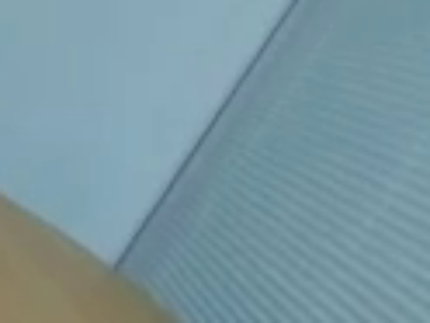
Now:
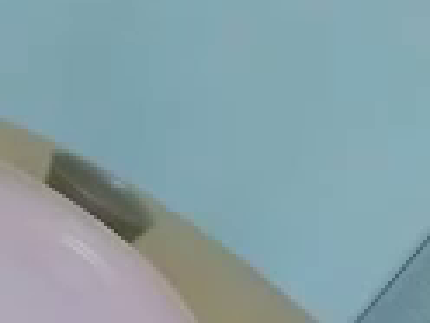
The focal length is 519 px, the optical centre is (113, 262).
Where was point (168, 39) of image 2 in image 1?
out of view
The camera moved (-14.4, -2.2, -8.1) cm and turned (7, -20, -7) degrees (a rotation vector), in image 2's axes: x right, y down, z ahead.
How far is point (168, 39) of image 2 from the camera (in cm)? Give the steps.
Match in image 1: out of view, so can't triangulate
Depth by eye ≈ 133.3 cm
